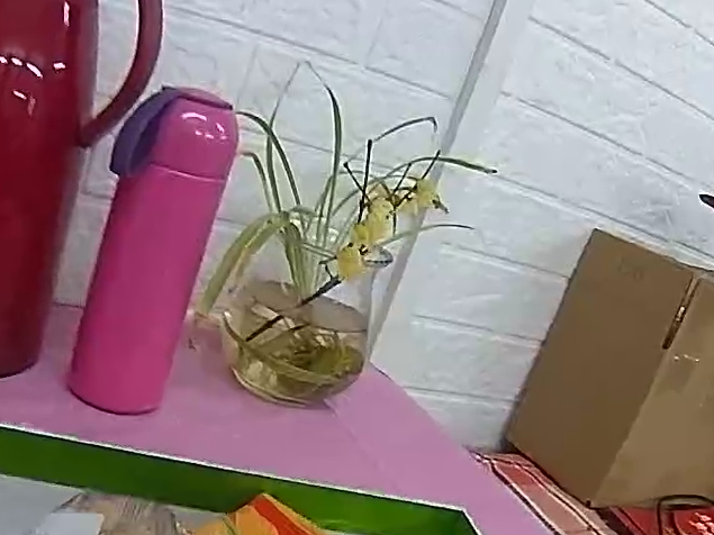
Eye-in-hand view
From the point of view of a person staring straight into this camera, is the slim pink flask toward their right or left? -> right
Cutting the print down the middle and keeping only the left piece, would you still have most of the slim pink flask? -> yes
